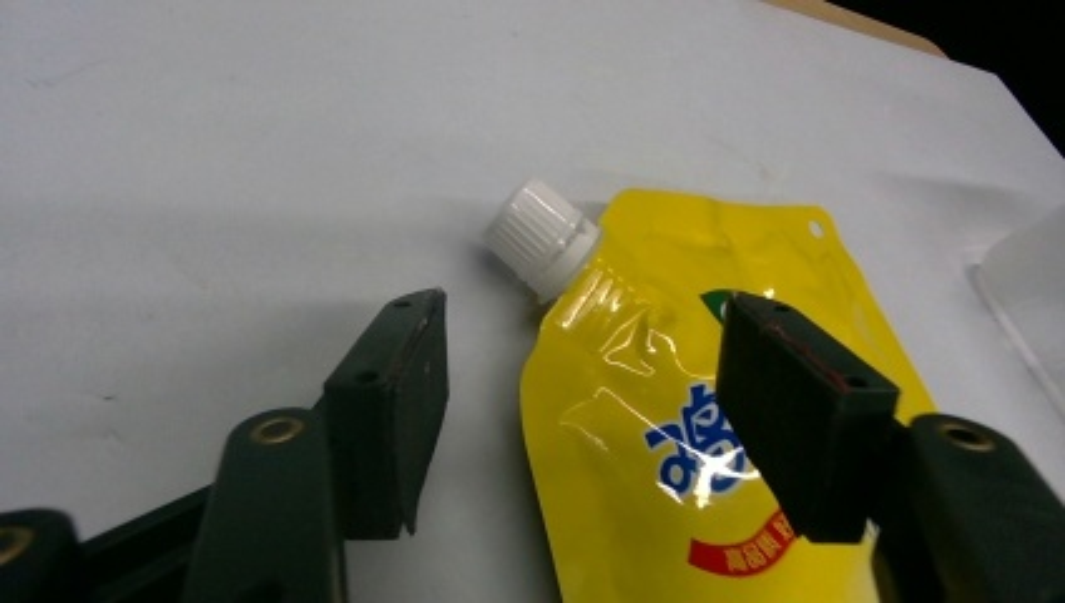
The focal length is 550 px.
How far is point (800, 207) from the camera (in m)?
0.197
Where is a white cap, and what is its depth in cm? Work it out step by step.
Pixel: (546, 232)
Edges: (505, 202), (578, 272)
Size in pixels = sqrt((578 - 505)^2 + (272 - 202)^2) = 101 px
Actual size: about 2.2 cm
Depth = focal length * actual size / size in pixels = 550 * 2.2 / 101 = 12.0 cm
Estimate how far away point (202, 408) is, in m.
0.095
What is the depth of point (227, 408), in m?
0.097
